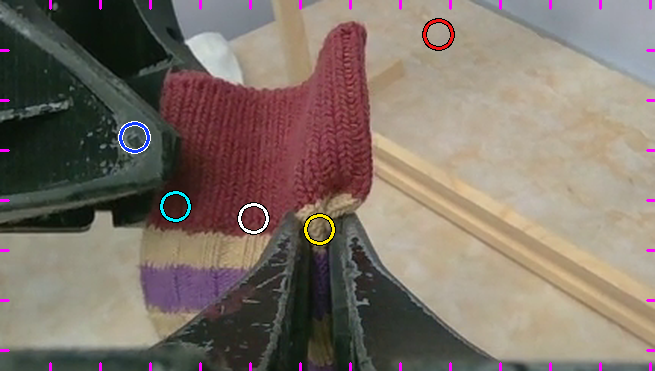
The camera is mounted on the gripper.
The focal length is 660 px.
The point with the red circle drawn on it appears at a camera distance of 0.805 m.
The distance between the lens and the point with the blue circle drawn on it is 0.144 m.
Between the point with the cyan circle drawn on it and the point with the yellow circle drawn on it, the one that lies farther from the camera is the point with the cyan circle drawn on it.
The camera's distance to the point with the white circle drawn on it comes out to 0.157 m.
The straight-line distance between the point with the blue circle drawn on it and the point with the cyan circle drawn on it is 0.025 m.
